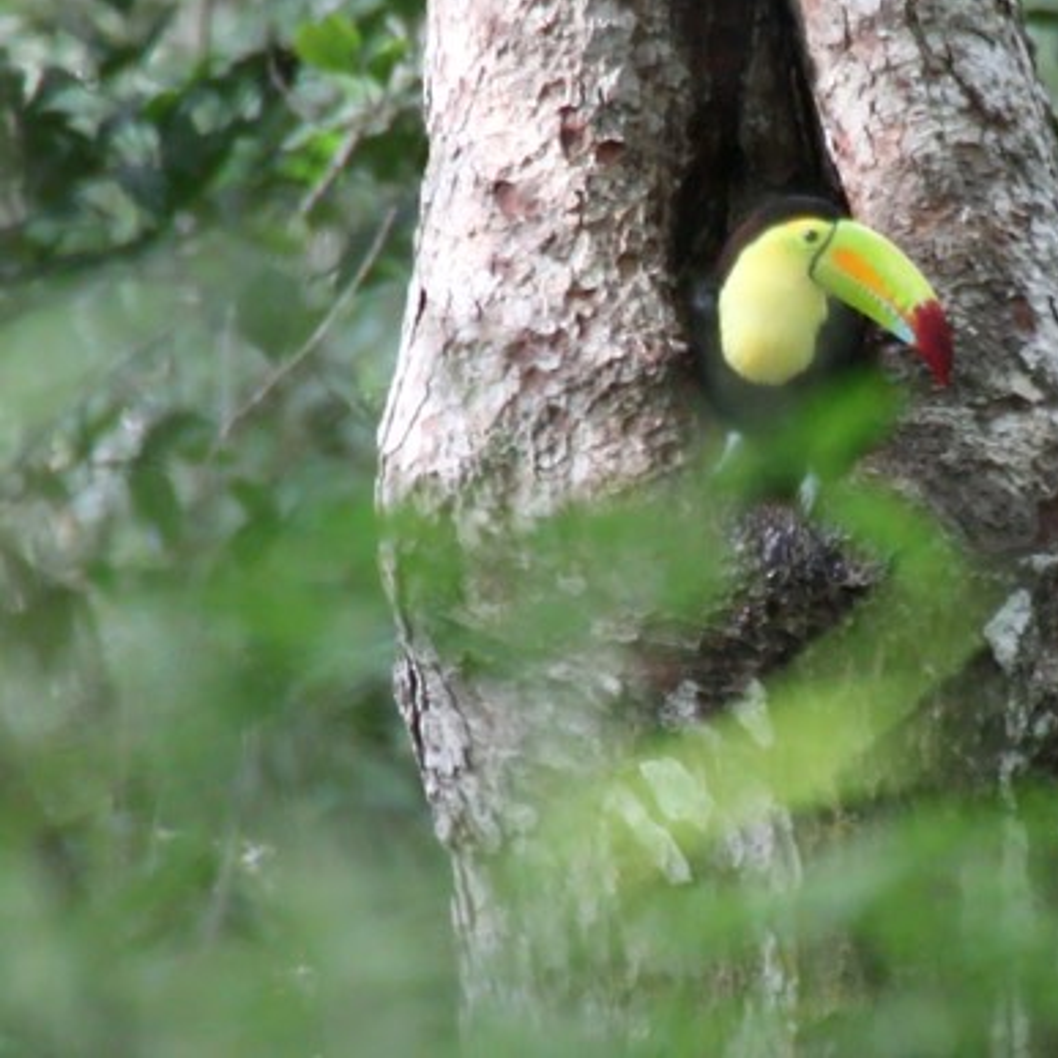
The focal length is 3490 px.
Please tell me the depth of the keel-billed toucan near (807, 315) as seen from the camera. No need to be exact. approximately 247 centimeters
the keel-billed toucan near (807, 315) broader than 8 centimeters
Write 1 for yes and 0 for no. 1
